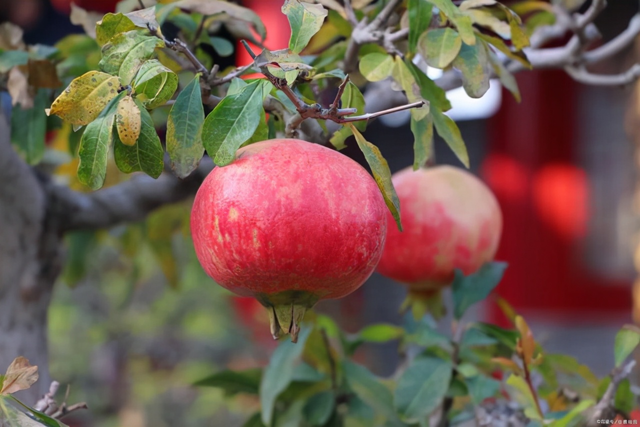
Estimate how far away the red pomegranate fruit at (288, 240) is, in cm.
75.5
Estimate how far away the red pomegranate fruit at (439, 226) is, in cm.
93.9
